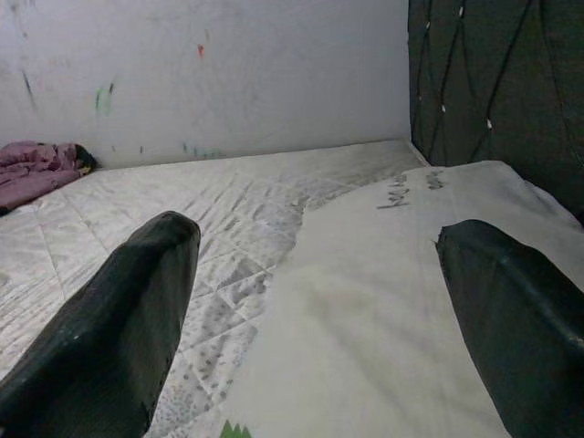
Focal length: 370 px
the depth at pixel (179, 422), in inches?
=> 15.0 inches.
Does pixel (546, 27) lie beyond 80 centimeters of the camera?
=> No.
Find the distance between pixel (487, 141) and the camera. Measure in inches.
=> 23.8 inches.
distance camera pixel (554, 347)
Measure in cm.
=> 6.2 centimeters.
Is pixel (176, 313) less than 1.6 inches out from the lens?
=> No.
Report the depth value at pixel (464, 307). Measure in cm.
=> 9.2 centimeters.
